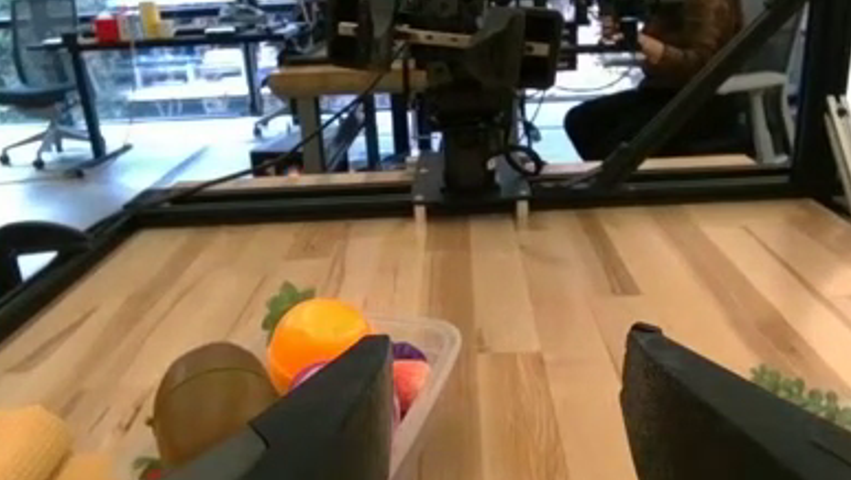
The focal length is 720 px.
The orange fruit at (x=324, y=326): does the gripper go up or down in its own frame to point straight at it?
Down.
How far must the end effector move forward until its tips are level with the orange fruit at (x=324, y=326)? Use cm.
21.3 centimeters.
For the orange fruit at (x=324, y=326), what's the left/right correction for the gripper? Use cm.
Left by 6.5 centimeters.
